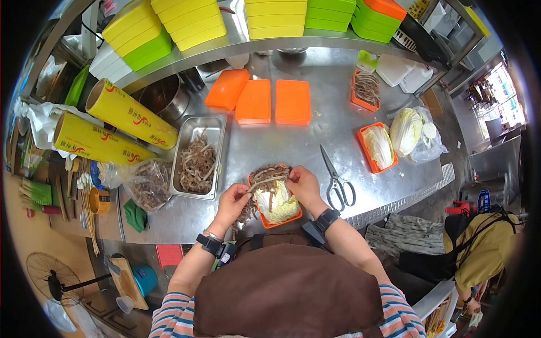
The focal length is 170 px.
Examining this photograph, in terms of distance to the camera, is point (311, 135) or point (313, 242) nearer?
point (313, 242)

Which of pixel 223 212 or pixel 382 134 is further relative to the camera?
pixel 382 134

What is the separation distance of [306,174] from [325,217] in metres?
0.126

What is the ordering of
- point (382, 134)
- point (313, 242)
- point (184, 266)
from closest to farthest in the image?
1. point (184, 266)
2. point (313, 242)
3. point (382, 134)

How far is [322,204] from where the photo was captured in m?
0.416

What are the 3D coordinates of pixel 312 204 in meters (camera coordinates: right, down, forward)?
(0.111, 0.087, 0.414)

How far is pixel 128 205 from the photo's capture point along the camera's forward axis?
0.470 metres

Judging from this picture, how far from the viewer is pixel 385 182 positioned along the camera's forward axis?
0.524 metres

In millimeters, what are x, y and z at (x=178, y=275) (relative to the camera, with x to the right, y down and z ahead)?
(-195, 234, 291)

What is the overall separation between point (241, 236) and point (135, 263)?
135.5 centimetres

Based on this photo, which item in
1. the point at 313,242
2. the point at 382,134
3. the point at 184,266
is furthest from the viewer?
the point at 382,134

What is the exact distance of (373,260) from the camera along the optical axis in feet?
0.882

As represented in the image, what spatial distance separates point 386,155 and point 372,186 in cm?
11.8

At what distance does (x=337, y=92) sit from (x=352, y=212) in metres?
0.444

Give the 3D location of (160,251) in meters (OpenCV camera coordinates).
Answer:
(-0.745, 0.580, 0.939)

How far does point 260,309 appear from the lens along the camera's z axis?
0.166 m

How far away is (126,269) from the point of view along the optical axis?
2.628 ft

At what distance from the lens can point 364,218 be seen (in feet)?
4.129

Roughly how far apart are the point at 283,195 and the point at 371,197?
12.44 inches

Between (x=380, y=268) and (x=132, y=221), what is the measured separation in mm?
749

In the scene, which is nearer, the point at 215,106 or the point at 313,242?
the point at 313,242

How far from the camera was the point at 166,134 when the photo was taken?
1.589 feet

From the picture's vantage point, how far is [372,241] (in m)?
1.083
